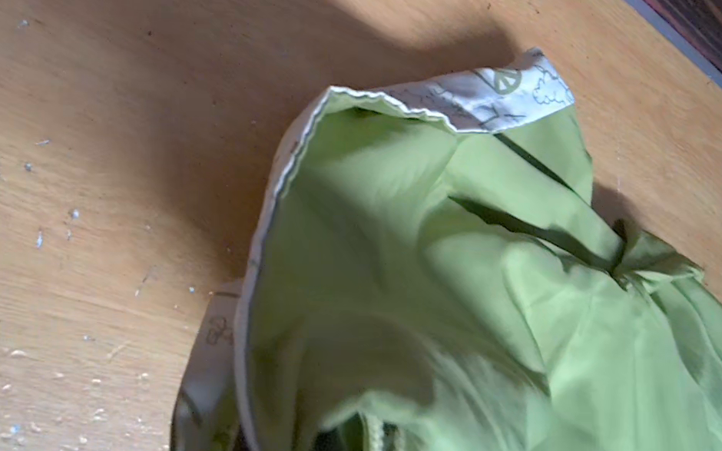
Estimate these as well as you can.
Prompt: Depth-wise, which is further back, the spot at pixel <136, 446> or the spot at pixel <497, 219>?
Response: The spot at pixel <497, 219>, it's more distant.

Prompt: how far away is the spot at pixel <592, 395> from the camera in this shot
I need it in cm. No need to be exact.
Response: 35 cm from the camera.

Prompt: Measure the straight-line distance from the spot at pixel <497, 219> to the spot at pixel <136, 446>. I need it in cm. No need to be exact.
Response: ~22 cm

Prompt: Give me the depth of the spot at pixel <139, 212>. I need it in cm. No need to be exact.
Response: Looks like 23 cm.

